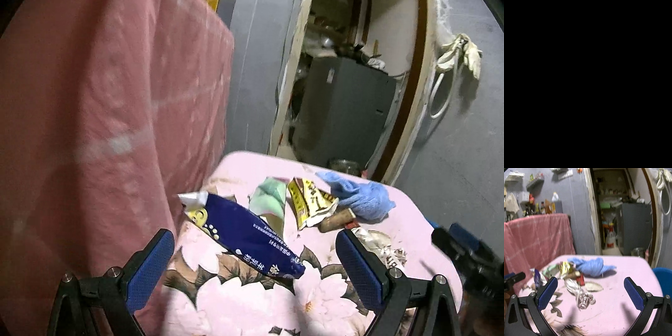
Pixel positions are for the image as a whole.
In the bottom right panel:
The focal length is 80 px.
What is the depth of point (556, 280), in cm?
9.9
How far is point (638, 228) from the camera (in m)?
0.948
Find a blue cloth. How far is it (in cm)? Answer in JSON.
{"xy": [592, 266], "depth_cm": 22.8}
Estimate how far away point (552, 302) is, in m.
0.162
